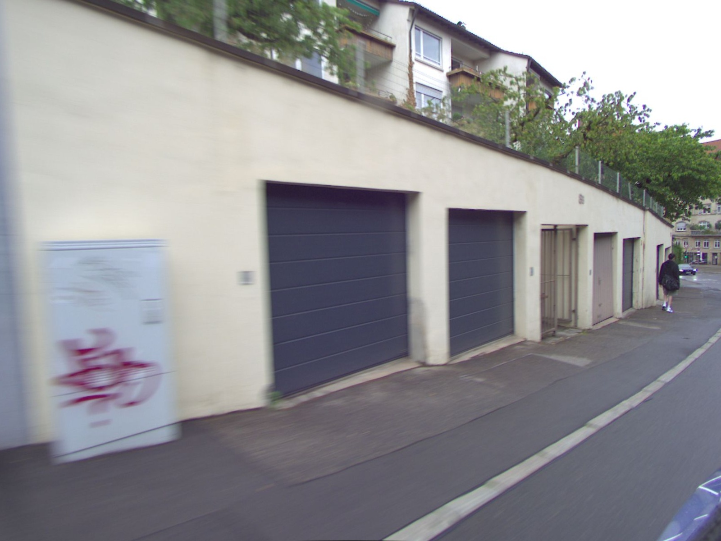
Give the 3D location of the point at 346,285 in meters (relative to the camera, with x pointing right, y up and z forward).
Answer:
(-0.17, -0.17, 5.49)

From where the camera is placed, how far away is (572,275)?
34.5ft

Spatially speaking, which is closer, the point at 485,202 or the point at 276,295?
the point at 276,295

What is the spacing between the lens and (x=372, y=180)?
545 centimetres

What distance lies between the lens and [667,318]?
12641 mm

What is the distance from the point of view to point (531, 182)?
27.0 ft

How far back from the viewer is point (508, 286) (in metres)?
8.31

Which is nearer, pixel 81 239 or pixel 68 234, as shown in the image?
pixel 81 239

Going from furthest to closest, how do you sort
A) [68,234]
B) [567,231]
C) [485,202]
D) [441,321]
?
[567,231], [485,202], [441,321], [68,234]

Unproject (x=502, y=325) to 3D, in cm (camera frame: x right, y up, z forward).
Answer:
(258, -96, 817)

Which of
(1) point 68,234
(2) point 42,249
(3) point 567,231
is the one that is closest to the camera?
(2) point 42,249

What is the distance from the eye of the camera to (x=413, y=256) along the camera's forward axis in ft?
20.7

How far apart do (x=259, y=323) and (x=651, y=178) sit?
29174 millimetres

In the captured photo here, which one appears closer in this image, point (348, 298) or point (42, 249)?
point (42, 249)

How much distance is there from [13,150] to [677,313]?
16.1 metres

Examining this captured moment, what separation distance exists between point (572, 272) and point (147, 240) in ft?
31.9

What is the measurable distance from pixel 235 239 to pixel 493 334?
530 centimetres

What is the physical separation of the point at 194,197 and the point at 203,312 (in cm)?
99

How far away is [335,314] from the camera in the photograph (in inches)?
210

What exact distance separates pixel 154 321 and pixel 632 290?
15.4 metres

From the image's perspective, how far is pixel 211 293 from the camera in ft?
13.5

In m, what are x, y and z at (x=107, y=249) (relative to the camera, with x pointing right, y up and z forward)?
(-1.81, 0.15, 3.17)

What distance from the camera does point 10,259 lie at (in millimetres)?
3080
